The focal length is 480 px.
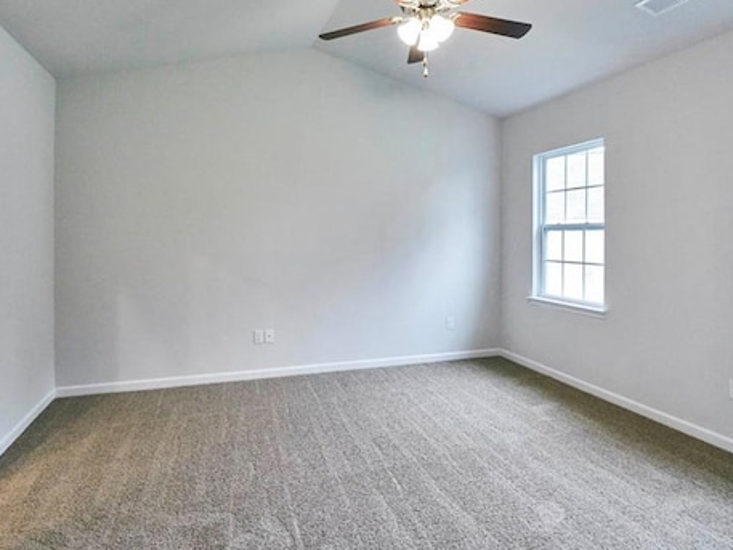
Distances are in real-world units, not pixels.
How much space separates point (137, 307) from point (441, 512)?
2981 millimetres

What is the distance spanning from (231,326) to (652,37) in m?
3.75

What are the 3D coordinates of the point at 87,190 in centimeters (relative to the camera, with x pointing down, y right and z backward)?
(-69, -225, -383)

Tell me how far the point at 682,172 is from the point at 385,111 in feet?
8.41

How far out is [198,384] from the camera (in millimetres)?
4155

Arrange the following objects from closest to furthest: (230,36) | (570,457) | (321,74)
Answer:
(570,457) → (230,36) → (321,74)

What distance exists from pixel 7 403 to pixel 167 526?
1559 mm

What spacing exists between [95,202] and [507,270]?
388 centimetres

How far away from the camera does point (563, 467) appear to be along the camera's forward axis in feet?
8.79

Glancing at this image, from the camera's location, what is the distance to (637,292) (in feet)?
11.5

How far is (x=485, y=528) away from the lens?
212 centimetres

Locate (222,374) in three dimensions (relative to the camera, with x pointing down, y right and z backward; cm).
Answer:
(88, -128, -424)

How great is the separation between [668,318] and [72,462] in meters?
3.81

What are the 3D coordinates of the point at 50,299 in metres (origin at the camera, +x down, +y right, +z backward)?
(0.19, -2.46, -3.70)

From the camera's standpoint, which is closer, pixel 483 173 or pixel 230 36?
pixel 230 36

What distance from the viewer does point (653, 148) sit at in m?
3.31

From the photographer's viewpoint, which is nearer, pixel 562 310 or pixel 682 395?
pixel 682 395

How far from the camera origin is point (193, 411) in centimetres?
355

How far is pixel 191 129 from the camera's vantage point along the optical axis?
4065 millimetres

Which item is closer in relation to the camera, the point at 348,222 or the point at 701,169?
the point at 701,169

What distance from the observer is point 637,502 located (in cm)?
232

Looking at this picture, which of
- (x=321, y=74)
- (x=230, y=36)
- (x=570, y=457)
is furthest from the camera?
(x=321, y=74)

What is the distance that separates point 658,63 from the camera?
3.23 metres
